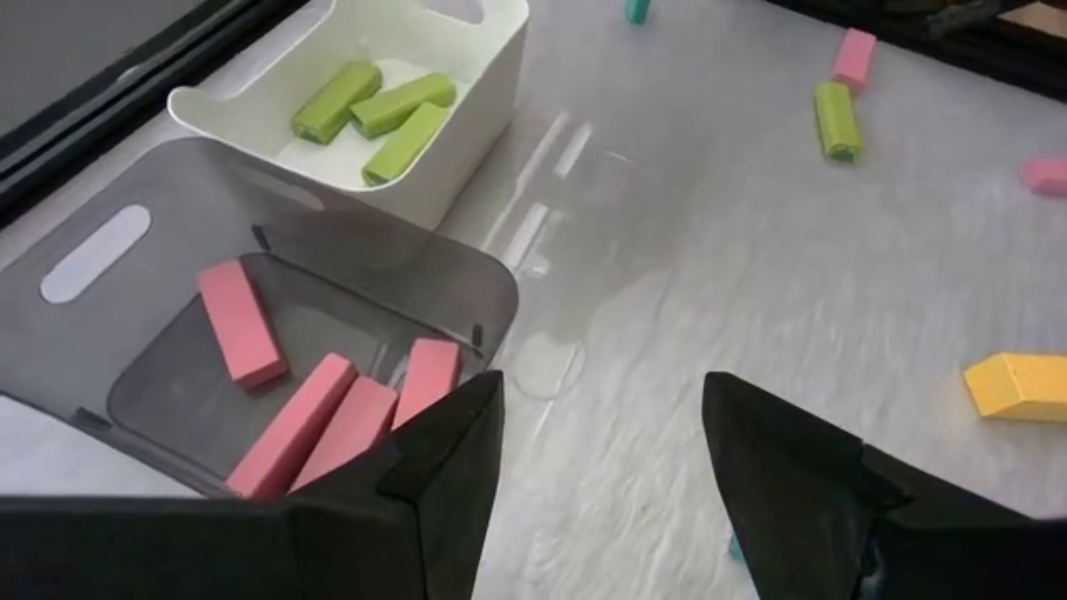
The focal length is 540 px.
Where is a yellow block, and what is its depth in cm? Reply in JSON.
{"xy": [1017, 382], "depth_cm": 30.0}
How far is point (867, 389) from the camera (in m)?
0.324
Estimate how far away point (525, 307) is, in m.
0.333
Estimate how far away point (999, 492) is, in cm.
29.8
